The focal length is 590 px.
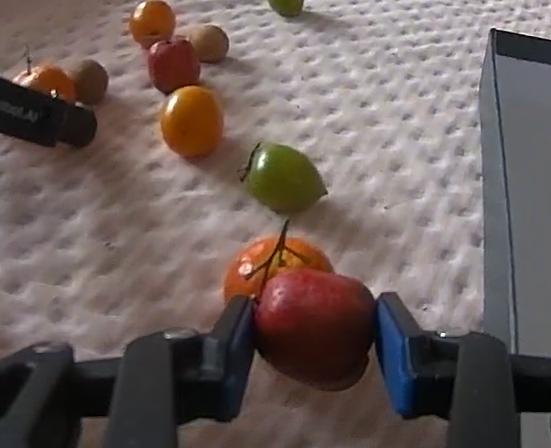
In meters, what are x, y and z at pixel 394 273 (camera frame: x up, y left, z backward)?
(-0.020, -0.047, -0.234)

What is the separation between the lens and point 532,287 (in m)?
0.223

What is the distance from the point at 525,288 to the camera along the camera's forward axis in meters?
0.223

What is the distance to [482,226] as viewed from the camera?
0.254 m

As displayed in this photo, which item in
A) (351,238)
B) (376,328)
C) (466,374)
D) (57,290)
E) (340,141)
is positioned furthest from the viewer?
(340,141)

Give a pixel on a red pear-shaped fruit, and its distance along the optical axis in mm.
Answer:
(314,332), 127 mm

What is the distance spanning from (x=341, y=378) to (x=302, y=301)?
0.067 ft

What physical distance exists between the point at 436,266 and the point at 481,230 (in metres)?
0.033

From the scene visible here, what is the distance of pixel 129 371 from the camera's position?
0.085 meters

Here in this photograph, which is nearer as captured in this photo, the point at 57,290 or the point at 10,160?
the point at 57,290

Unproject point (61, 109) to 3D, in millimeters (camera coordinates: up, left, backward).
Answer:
(45, 88, -229)

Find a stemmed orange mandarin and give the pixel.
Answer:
(274, 268)

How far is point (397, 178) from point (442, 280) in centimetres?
6.5

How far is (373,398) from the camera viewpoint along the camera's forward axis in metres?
0.190

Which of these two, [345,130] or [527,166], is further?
[345,130]

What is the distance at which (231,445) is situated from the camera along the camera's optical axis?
0.178 m

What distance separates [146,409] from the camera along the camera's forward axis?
7.5 centimetres

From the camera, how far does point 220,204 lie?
26.2cm

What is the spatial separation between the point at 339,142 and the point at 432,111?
2.51 inches
